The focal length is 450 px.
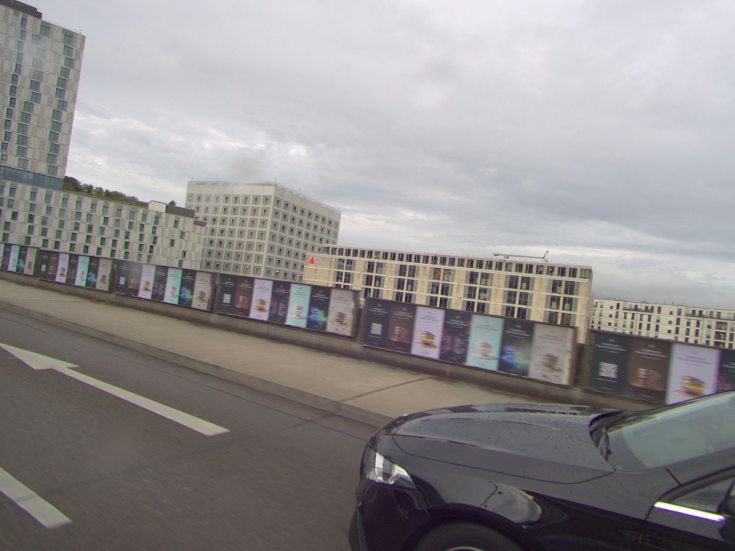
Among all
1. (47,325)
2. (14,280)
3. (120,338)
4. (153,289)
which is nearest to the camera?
(120,338)

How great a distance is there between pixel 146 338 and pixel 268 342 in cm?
225

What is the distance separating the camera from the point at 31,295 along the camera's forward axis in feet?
39.8

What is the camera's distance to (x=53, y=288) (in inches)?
554

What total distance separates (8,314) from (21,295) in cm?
296

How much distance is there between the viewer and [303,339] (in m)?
9.39

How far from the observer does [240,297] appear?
10254 mm

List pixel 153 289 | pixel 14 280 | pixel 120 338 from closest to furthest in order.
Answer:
1. pixel 120 338
2. pixel 153 289
3. pixel 14 280

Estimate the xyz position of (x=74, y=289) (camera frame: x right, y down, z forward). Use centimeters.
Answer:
(-872, 40, 1358)

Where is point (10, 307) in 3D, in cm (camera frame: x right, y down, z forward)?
(-788, 68, 1012)

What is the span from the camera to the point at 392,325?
8.36 m

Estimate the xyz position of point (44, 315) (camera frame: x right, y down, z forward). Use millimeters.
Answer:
(-6603, 783, 9347)

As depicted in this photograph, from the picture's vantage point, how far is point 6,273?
15544 millimetres

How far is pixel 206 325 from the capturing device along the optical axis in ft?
35.4

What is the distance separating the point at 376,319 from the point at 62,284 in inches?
426

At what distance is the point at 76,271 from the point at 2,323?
5.62 m

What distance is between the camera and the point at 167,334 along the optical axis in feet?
28.5

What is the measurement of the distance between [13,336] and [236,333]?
3854 millimetres

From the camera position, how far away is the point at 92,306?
37.9ft

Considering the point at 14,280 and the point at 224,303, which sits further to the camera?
the point at 14,280

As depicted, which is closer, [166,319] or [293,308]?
[293,308]

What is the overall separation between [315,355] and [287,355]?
552 millimetres

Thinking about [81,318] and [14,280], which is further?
[14,280]
